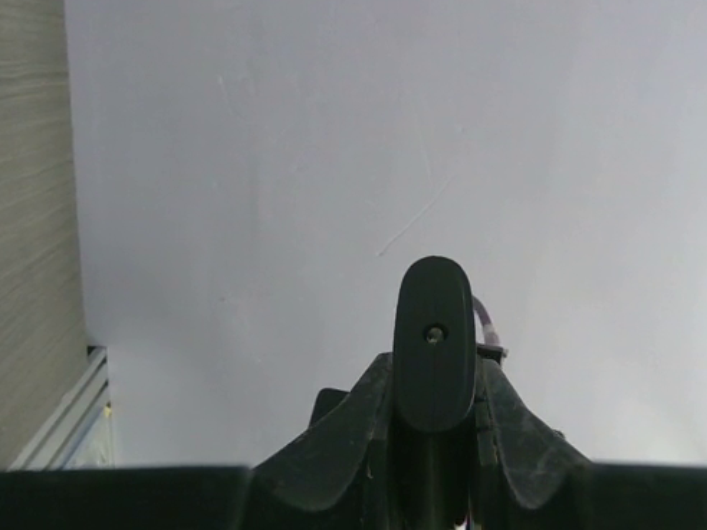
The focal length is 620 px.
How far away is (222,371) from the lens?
2.489 ft

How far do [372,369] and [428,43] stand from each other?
1.917 feet

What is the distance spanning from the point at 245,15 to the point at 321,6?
0.074m

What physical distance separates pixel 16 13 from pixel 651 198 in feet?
2.142

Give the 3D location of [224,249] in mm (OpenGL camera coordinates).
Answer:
(-137, 17, -709)

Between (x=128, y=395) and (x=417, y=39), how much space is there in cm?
51.9

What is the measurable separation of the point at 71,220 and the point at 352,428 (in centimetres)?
61.4

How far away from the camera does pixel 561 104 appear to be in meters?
0.674

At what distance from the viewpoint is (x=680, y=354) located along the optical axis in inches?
30.84

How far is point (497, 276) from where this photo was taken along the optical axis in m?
0.739

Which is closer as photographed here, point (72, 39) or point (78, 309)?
point (72, 39)

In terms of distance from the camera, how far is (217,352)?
0.750 meters

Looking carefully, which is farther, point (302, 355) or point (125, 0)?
point (302, 355)

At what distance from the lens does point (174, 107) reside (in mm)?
655

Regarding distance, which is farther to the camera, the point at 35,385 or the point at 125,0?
the point at 125,0

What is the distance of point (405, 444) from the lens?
103mm

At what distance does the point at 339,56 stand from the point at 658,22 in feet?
1.146

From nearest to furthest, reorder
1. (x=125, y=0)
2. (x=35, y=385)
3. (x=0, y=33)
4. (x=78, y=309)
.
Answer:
(x=0, y=33) < (x=35, y=385) < (x=125, y=0) < (x=78, y=309)

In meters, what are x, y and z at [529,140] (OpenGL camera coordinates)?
(0.200, 0.141, -0.686)

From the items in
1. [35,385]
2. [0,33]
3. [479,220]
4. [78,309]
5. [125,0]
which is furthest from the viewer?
[479,220]

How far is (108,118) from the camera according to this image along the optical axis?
2.139ft

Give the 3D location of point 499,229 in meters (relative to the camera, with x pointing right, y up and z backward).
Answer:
(0.174, 0.042, -0.720)

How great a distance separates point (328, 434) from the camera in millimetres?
94
